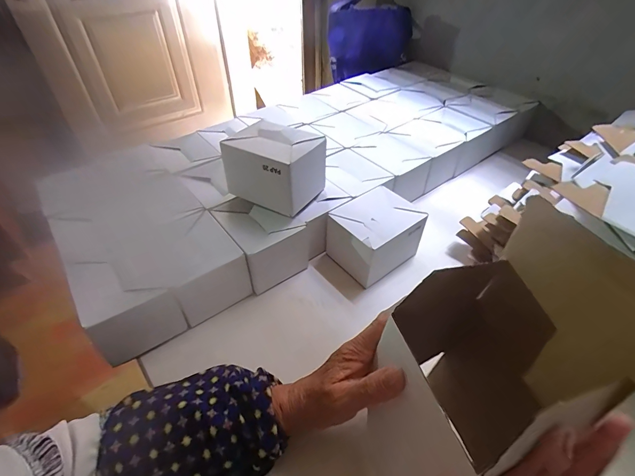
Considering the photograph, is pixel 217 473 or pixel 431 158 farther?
pixel 431 158

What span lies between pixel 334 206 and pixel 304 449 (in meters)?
0.310

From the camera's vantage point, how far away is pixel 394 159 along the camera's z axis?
1.952ft

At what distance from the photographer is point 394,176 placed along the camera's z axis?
0.556m

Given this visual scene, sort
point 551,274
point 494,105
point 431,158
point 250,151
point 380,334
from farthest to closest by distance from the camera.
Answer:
1. point 494,105
2. point 431,158
3. point 250,151
4. point 380,334
5. point 551,274

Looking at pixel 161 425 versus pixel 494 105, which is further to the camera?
pixel 494 105

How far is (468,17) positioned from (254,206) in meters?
0.747

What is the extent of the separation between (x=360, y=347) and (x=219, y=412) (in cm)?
13.8

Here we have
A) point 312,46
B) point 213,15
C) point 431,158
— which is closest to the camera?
point 431,158

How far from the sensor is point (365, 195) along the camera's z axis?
52.0 centimetres

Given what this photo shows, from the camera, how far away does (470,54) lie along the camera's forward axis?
33.53 inches

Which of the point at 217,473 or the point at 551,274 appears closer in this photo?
the point at 551,274

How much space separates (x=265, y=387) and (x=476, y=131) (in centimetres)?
61.7

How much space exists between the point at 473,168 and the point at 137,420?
2.346 feet

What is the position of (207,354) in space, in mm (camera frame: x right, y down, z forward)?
(-145, 153, 446)

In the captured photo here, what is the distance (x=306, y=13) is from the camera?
126.5 cm

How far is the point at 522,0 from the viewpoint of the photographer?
0.721m

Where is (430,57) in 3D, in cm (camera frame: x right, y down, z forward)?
(34.6, -55.2, 103.4)

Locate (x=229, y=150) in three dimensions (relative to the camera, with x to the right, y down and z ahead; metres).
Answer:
(-0.119, -0.118, 0.458)

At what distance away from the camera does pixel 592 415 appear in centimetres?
19.2

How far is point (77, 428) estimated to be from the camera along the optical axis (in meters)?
0.303

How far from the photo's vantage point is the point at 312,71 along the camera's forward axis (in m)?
1.417

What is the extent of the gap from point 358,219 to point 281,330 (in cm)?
18.8
